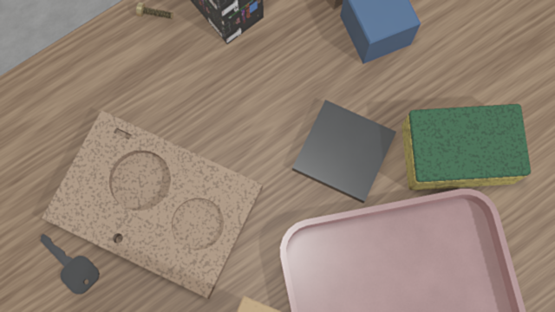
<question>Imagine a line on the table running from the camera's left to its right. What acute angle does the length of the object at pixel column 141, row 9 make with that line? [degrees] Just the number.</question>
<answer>12</answer>
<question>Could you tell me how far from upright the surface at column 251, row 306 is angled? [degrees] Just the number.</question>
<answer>89</answer>
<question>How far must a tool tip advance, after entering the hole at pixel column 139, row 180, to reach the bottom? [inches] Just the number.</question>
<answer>0.4</answer>
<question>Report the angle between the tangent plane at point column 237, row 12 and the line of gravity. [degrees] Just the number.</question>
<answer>0</answer>
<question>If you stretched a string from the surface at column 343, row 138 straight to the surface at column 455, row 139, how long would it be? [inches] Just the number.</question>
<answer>3.4</answer>
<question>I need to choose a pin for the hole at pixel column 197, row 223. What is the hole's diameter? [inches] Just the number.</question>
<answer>1.6</answer>
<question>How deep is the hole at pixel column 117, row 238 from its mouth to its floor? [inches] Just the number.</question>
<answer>0.5</answer>
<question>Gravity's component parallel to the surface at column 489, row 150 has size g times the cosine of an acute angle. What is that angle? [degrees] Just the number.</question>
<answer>90</answer>
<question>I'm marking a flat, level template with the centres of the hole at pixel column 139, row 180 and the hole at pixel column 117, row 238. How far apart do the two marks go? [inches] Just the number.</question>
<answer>1.9</answer>
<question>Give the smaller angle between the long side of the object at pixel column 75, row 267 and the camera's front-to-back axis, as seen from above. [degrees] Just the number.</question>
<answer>46</answer>
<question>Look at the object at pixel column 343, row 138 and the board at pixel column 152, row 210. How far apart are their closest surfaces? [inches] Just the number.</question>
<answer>1.1</answer>
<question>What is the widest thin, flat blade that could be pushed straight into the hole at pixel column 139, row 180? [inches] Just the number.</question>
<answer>1.9</answer>
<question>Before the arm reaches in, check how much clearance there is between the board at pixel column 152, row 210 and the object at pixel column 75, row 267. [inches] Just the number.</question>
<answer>0.4</answer>
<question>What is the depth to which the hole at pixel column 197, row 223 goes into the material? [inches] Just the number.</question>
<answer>0.2</answer>
